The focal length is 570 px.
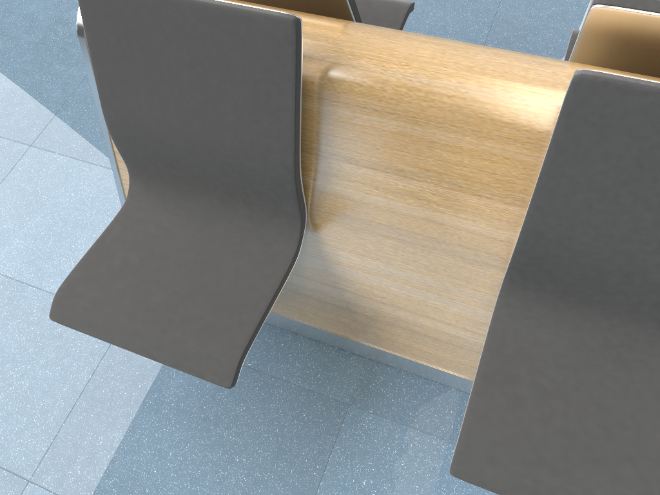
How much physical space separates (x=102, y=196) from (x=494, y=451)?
1549 millimetres

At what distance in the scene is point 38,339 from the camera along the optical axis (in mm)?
1749

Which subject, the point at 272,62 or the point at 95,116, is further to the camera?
the point at 95,116

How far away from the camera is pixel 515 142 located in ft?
3.47

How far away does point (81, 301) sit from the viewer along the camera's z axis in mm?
1329

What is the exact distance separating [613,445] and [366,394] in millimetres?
658

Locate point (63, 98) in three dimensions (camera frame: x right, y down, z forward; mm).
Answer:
(-1059, -590, 2271)

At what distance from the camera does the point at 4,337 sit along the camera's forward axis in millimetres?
1765

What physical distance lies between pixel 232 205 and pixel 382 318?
1.59 ft

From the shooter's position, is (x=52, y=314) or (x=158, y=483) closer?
(x=52, y=314)

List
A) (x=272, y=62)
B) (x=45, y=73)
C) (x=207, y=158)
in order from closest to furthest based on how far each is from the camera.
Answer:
(x=272, y=62) → (x=207, y=158) → (x=45, y=73)

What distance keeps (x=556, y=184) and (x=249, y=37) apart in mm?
619

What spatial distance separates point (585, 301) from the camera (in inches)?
46.1

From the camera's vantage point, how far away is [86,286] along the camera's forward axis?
1348 mm

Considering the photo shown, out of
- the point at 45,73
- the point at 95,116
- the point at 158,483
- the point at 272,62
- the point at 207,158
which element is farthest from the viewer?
the point at 45,73

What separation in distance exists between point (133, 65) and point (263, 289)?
0.56m

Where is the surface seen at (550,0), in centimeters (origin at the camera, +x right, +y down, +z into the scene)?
(88, -99, 228)

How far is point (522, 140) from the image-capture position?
3.45ft

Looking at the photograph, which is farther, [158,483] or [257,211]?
[158,483]

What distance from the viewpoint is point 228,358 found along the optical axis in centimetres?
123

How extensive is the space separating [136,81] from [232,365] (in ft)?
2.11

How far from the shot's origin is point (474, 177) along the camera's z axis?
1137 mm

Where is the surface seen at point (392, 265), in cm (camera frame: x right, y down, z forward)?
(15, 4, 137)
